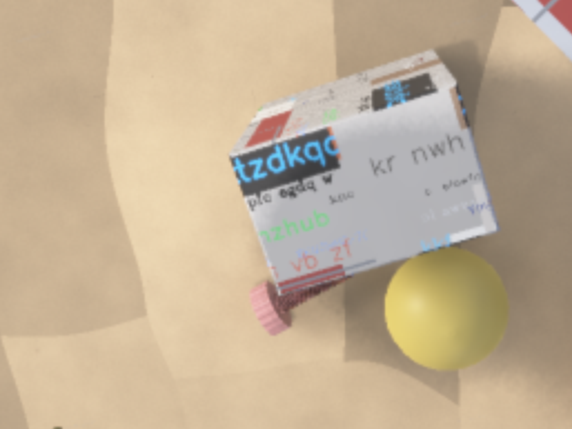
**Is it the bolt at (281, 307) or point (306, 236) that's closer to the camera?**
point (306, 236)

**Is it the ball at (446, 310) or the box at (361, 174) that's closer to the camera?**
the box

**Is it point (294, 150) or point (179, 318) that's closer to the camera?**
point (294, 150)

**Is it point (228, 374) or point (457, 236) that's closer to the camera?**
point (457, 236)

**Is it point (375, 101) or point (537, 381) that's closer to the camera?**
point (375, 101)

